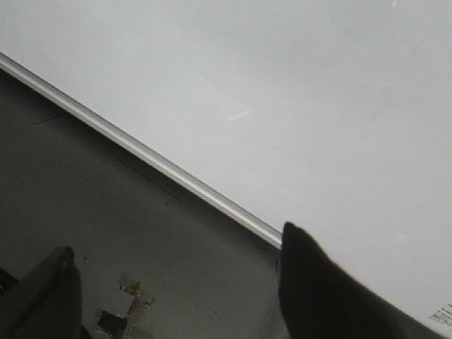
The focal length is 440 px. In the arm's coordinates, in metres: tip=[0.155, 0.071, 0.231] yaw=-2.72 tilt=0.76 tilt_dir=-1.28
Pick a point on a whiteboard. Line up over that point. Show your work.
Whiteboard: pixel (288, 82)
Where the gripper would land: (136, 334)
Gap right in the image ~ 0.108 m
Gap up in the image ~ 0.175 m
Image right, in the arm's axes = (cos(yaw), sin(yaw)) = (cos(-2.72), sin(-2.72)) = (-0.912, -0.409)
Image up, in the arm's axes = (-sin(yaw), cos(yaw)) = (0.409, -0.912)
Move = gap right * image right + gap up * image up = 0.108 * (-0.912, -0.409) + 0.175 * (0.409, -0.912) = (-0.027, -0.204) m
Target = tip + move = (0.155, 0.071) + (-0.027, -0.204) = (0.128, -0.133) m
Distance to move = sqrt((-0.027)**2 + (-0.204)**2) = 0.206 m
Lined up before moving (within 0.02 m)? 0.206 >= 0.02, so no
